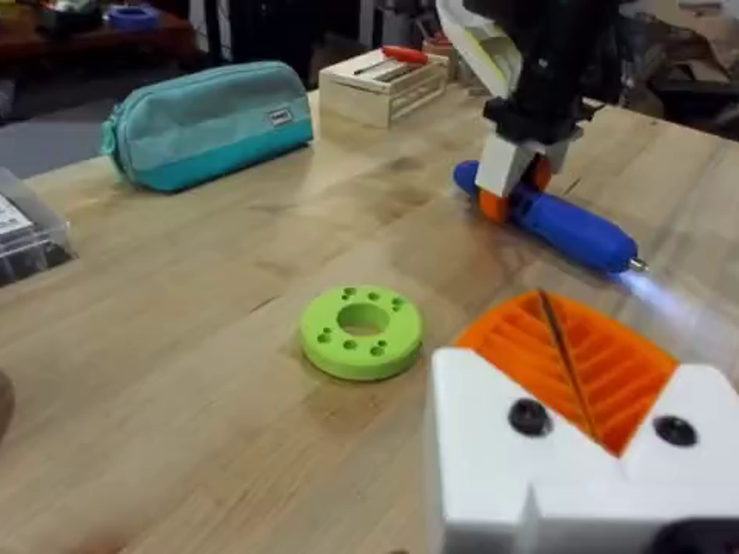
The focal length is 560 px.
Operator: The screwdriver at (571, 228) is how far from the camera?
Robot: 50.0 centimeters
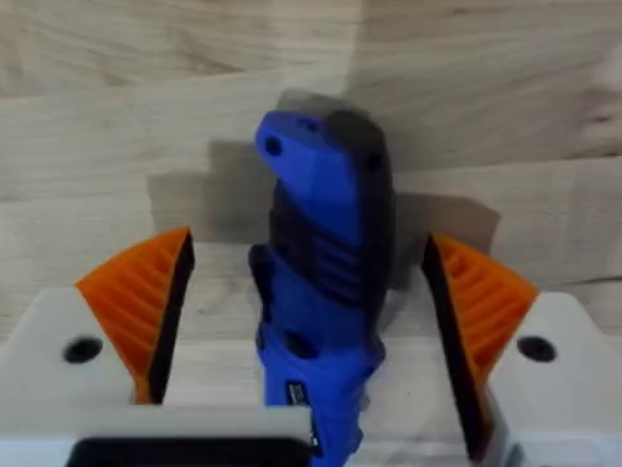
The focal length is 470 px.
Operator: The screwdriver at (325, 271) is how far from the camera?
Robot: 16.4 centimeters
